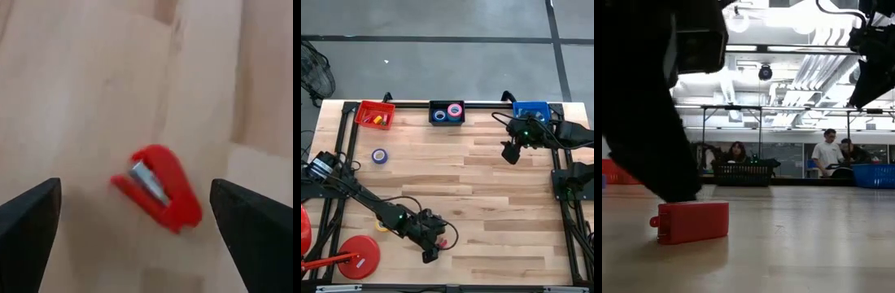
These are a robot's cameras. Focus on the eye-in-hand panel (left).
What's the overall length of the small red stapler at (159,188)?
4.2 cm
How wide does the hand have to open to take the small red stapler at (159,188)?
2.5 cm
